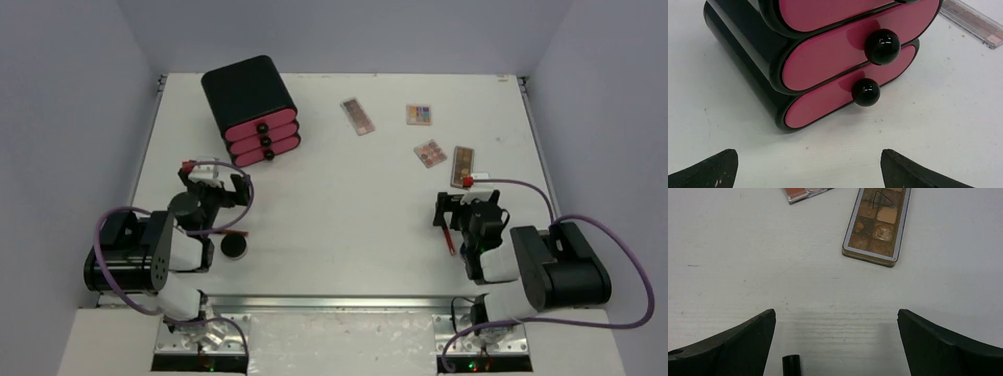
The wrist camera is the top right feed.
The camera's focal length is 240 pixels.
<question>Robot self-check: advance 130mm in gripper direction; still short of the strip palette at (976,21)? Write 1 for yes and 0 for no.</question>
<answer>1</answer>
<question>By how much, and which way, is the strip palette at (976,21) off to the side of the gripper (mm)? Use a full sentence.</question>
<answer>The lateral offset of the strip palette at (976,21) from the gripper fingertips is 273mm to the right.</answer>
